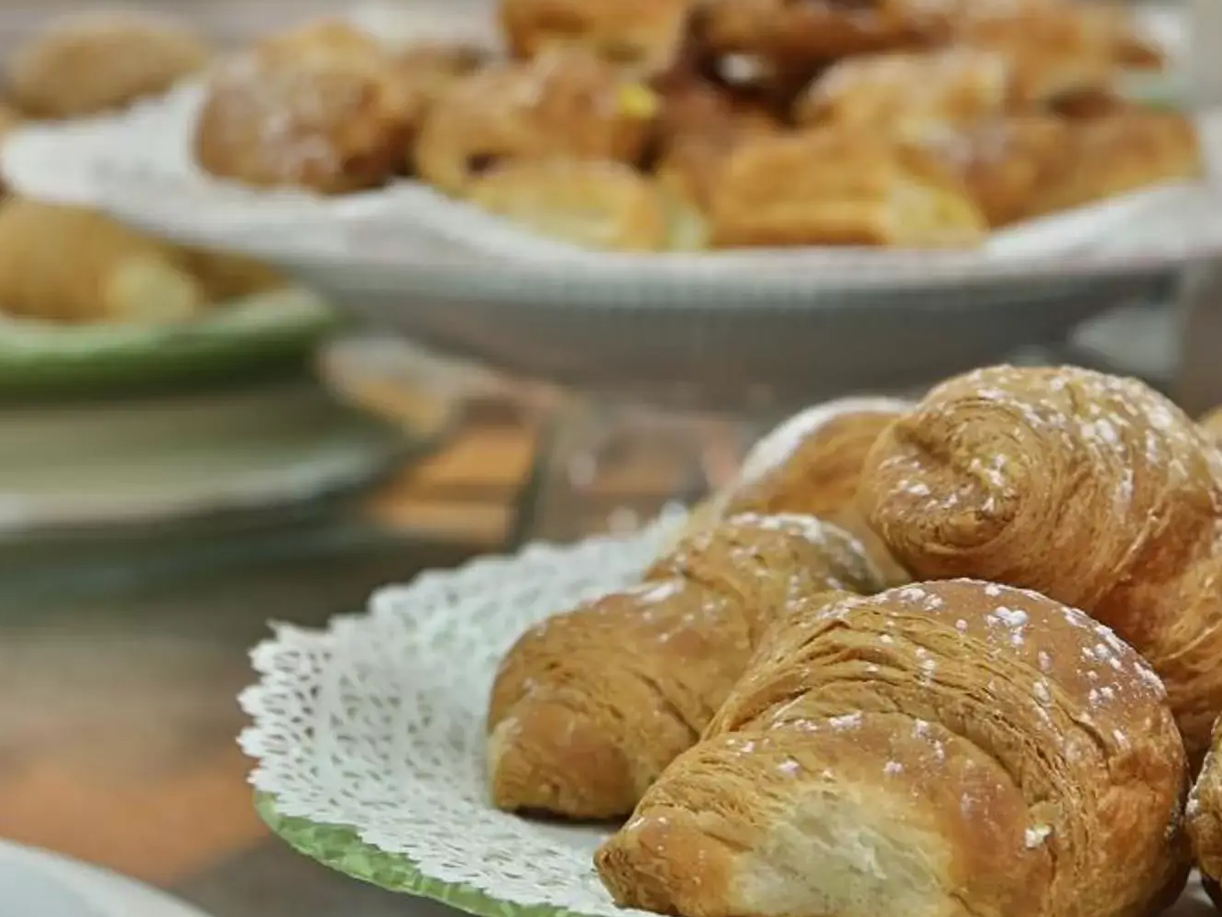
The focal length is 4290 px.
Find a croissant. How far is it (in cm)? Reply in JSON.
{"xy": [922, 782], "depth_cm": 75.6}
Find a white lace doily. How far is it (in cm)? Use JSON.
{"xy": [468, 237], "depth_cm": 107.3}
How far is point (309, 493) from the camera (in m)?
1.177
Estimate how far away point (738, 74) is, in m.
1.222
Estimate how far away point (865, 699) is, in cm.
76.7
